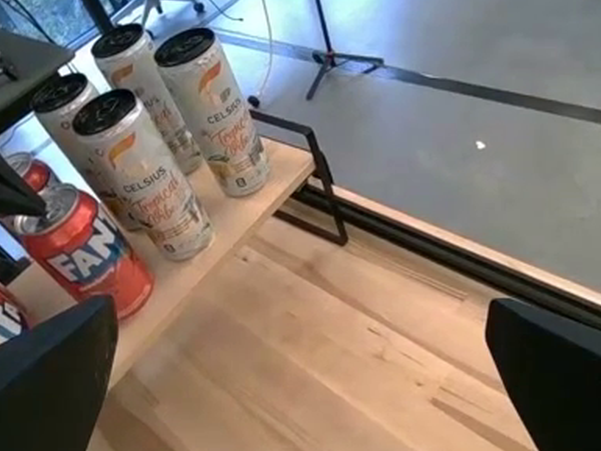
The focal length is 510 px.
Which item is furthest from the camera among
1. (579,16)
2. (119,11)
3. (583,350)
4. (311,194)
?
(119,11)

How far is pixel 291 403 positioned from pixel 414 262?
0.683 ft

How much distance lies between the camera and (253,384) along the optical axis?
1.744 feet

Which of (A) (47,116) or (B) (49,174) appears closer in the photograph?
(A) (47,116)

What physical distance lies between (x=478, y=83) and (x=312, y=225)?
68.77 inches

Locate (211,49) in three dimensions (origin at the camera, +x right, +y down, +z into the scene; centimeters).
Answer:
(-7.2, -14.3, 40.7)

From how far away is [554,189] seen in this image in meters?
1.679

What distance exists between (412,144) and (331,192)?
4.853 feet

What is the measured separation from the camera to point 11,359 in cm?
7.1

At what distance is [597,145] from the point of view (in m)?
1.754

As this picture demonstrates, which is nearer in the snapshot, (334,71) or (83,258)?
(83,258)

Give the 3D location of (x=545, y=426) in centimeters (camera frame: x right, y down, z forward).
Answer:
(4.4, 3.6, 9.3)

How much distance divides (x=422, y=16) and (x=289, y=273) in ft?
7.765

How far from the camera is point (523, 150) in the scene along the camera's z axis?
182.7 cm

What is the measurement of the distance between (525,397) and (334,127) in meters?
2.161

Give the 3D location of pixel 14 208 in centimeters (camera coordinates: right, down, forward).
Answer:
(-20.6, -1.2, 35.0)

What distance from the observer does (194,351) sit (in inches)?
22.72

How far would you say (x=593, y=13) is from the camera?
7.356ft

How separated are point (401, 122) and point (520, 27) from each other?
2.469 feet

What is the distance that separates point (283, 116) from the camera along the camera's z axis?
7.758 ft

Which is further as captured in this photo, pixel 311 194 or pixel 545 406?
pixel 311 194

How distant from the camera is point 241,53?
2889mm

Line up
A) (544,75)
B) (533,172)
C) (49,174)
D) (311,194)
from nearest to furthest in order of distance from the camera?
(49,174) → (311,194) → (533,172) → (544,75)
